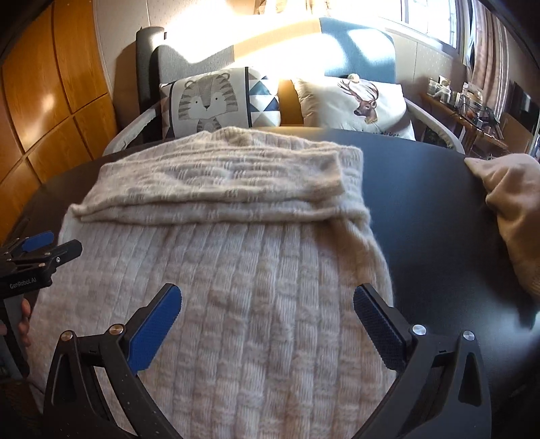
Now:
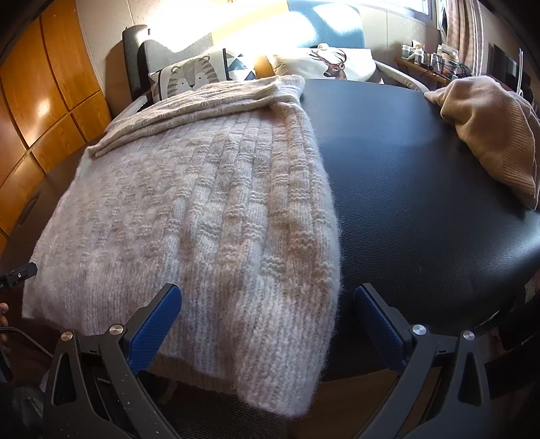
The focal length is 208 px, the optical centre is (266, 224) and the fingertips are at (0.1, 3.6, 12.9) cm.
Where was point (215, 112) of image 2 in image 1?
[248, 217]
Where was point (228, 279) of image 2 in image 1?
out of view
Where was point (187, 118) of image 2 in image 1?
[203, 216]
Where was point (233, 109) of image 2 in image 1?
[276, 218]
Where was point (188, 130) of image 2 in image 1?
[206, 248]
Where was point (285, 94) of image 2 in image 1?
[354, 204]
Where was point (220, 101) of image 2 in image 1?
[256, 196]
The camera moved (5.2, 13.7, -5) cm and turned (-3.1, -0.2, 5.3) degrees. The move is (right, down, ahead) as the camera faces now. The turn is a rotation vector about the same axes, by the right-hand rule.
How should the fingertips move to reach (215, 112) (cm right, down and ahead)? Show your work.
In image 1: (248, 217)
Lens distortion: too large to triangulate
Depth by eye: about 26.1 cm
Right of the camera: about -7.3 cm
Down from the camera: about -16.2 cm
Offset = (right, down, depth) - fingertips = (-7.3, -16.2, 26.1) - (0.1, 3.6, 12.9) = (-7.4, -19.8, 13.2) cm
Between the fingers? no
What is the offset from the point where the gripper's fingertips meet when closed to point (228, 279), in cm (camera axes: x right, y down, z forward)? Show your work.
In image 1: out of view, so can't triangulate
Depth by eye: about 11.0 cm
Right of the camera = (x - centre x) * depth / focal length = (228 - 266) * 11.0 / 208 = -2.0 cm
Down from the camera = (y - centre y) * depth / focal length = (279 - 224) * 11.0 / 208 = 2.9 cm
Offset = (right, down, depth) - fingertips = (-2.0, 2.9, 11.0) - (0.1, 3.6, 12.9) = (-2.1, -0.7, -1.9) cm
Between the fingers? maybe
